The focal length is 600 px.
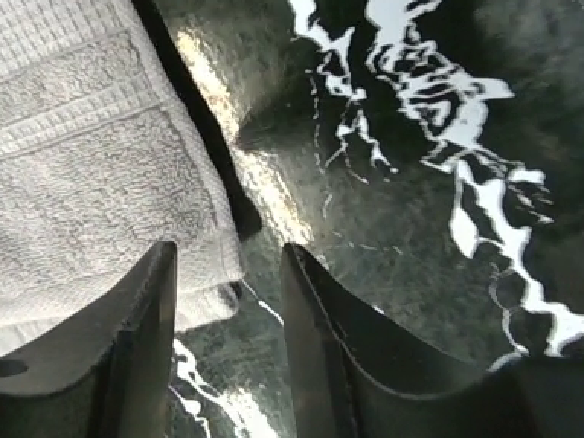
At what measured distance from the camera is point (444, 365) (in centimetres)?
7.9

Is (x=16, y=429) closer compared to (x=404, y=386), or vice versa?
(x=16, y=429)

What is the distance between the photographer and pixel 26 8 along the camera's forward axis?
162 mm

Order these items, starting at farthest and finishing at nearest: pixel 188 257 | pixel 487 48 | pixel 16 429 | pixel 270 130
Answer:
1. pixel 188 257
2. pixel 270 130
3. pixel 487 48
4. pixel 16 429

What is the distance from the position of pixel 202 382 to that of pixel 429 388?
7.71 inches

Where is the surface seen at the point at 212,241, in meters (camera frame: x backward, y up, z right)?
(-0.191, -0.007, -0.026)

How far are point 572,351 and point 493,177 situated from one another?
6.3 cm

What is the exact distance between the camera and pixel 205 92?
6.55 inches

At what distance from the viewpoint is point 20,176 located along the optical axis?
0.633 feet

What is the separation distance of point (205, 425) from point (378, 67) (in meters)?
0.16

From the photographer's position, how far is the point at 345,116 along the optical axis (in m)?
0.16

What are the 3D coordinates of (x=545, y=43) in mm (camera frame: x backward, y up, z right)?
(-145, 42, 60)

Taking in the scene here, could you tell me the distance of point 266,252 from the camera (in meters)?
0.19

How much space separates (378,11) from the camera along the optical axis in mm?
148

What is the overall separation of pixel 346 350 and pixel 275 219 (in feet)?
0.33

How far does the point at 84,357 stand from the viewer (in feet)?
0.26

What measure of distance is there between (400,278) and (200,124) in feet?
0.25

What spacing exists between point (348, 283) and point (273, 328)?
3.3 centimetres

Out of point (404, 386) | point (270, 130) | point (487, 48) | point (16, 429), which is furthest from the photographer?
point (270, 130)

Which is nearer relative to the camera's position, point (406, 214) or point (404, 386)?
point (404, 386)

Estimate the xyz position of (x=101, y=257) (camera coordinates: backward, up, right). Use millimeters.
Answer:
(-203, -13, -66)

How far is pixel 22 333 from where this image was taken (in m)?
0.23

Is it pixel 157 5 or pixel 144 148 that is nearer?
pixel 157 5
